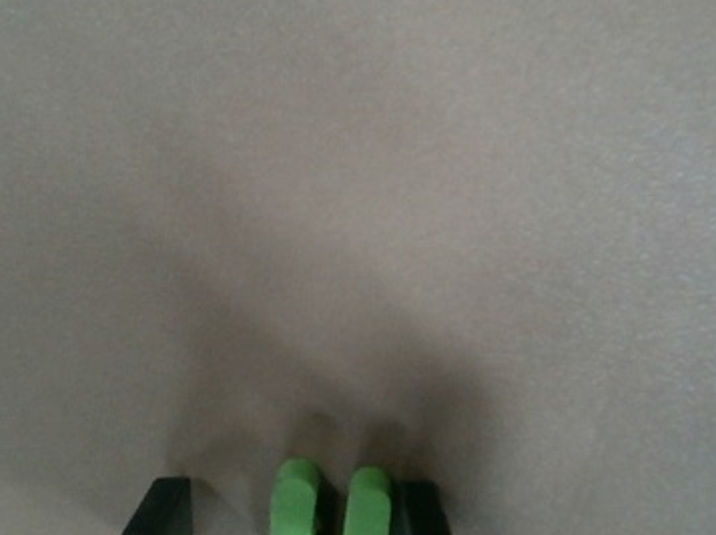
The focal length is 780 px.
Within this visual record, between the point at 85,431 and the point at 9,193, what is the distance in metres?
0.049

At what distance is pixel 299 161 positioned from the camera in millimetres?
139

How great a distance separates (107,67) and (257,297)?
4.9 cm

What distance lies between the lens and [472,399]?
0.147 metres

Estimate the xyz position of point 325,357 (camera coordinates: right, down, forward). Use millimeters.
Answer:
(-6, 17, 147)

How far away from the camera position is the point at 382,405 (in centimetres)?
14.8

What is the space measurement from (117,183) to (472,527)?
9.5 centimetres

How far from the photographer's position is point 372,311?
14.4 centimetres

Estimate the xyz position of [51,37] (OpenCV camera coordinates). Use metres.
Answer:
(-0.055, -0.041, 0.136)

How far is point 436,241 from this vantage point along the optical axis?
0.461 feet

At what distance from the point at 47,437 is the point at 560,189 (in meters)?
0.110

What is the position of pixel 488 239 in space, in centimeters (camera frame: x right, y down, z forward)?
(2.3, -0.5, 14.0)

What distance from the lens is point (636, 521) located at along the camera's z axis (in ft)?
0.495

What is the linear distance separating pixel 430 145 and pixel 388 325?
0.034 metres

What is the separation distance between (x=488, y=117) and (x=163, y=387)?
79 mm

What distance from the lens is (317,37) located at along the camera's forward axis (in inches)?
5.26

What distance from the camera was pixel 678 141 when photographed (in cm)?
13.4

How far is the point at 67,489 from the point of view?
0.156 m
